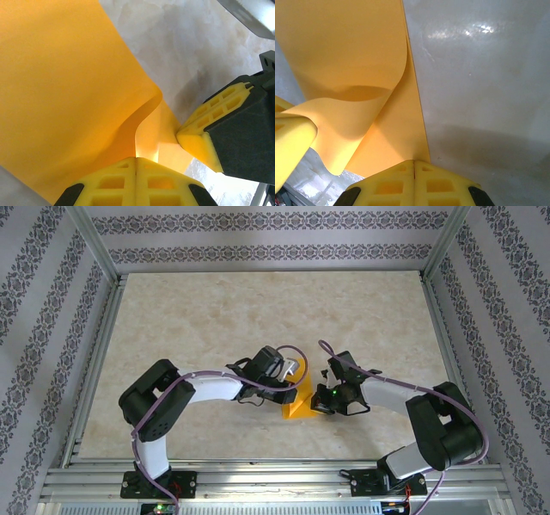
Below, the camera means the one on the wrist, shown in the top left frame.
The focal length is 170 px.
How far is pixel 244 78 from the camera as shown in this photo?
0.12 m

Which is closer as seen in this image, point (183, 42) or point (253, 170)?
point (253, 170)

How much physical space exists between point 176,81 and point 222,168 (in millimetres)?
74

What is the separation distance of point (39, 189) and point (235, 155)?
113 millimetres

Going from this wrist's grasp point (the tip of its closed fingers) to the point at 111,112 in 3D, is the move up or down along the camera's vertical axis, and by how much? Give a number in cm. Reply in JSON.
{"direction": "up", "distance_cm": 2.9}

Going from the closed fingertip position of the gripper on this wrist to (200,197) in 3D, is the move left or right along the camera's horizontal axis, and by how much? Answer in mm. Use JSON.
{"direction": "right", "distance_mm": 21}

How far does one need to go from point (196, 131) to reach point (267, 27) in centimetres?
6.9

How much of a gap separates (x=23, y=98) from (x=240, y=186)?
23.4 cm

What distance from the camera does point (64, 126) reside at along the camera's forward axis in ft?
0.31

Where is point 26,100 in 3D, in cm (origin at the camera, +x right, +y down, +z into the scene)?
(-5.5, -0.2, 8.6)

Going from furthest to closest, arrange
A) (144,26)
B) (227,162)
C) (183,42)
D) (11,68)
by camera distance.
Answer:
(183,42) → (144,26) → (227,162) → (11,68)

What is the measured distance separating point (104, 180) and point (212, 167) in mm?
78

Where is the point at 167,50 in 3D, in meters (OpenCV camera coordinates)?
(0.027, -0.045, 0.140)

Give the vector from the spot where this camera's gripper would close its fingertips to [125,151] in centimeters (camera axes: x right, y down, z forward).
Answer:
(-0.7, -0.2, 2.1)

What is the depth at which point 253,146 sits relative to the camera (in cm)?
9.6

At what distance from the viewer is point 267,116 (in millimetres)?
88

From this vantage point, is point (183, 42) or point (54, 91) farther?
point (183, 42)

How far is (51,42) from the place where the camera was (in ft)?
0.30

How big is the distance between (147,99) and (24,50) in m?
0.08

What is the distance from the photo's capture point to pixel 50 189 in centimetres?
9.0

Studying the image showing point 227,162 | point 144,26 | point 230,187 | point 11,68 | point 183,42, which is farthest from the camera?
point 230,187

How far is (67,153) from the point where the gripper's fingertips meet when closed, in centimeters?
3.9

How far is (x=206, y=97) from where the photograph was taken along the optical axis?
0.17 metres

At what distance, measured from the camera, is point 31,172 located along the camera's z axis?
8.6cm

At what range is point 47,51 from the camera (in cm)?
9.2

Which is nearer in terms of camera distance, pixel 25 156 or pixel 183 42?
pixel 25 156

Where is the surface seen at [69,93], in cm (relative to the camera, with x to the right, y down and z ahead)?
(-3.7, -0.6, 9.7)
